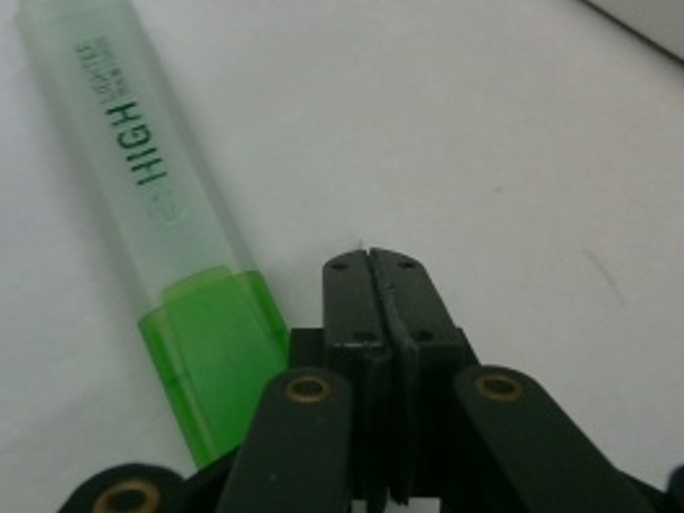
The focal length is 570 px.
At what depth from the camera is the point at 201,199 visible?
117 millimetres

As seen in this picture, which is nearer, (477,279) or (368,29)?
(477,279)

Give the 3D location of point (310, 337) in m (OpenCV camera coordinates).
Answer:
(-0.005, 0.012, 0.083)

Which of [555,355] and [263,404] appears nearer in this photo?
[263,404]

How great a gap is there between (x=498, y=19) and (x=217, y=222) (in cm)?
9.8

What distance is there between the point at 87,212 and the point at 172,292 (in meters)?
0.027

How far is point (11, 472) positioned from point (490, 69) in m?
0.138

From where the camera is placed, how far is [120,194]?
11.6cm

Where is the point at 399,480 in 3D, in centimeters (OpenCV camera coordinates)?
(0.8, 3.0, 7.6)

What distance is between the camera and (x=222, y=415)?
8.4cm

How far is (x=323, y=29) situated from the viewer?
0.144 m

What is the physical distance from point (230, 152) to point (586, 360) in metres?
0.088

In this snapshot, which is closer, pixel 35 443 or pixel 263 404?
pixel 263 404

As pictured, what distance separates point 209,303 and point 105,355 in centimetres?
2.2

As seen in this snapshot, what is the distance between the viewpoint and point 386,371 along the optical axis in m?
0.074

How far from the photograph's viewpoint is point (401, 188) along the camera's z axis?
12.9cm

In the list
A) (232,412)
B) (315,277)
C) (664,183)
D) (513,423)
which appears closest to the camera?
(513,423)

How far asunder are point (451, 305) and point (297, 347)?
48 mm

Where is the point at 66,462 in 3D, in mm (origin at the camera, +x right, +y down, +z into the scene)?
(-48, 36, 95)

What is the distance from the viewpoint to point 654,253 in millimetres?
132

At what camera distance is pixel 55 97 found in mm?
123

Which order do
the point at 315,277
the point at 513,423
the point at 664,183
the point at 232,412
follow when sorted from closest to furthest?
1. the point at 513,423
2. the point at 232,412
3. the point at 315,277
4. the point at 664,183

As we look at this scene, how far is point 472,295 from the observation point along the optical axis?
0.120 metres
